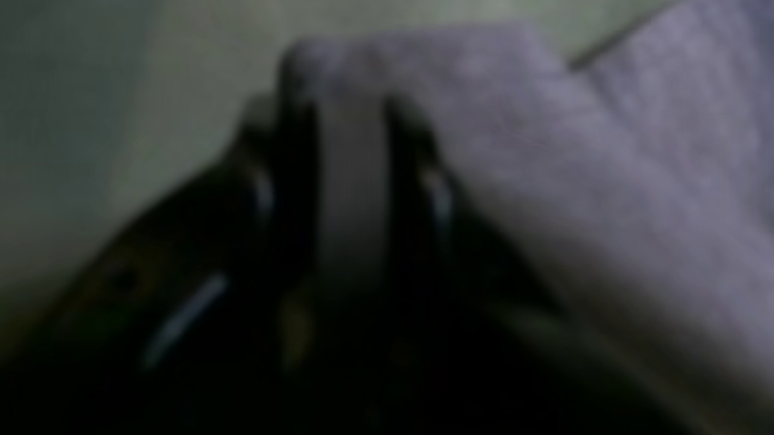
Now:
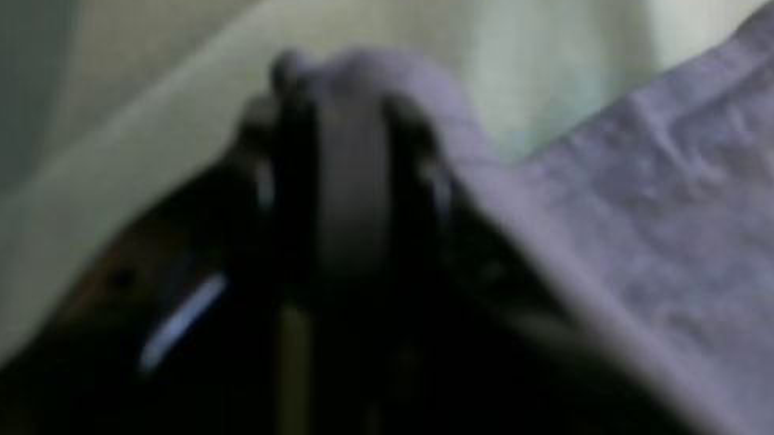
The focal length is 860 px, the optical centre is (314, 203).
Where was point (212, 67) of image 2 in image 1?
out of view
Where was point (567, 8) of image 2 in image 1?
out of view
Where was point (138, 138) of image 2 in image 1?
out of view
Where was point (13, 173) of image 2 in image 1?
out of view
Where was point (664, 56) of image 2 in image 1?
out of view
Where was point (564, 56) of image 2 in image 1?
out of view
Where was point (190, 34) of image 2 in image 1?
out of view
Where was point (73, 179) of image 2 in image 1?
out of view
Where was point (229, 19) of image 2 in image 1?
out of view
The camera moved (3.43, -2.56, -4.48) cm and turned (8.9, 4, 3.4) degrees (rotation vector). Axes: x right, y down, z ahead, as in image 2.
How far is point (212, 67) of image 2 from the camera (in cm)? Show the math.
Match in image 1: out of view, so can't triangulate
Estimated depth: about 27.8 cm
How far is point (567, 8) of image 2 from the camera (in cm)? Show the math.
Match in image 1: out of view, so can't triangulate
Estimated depth: about 31.4 cm
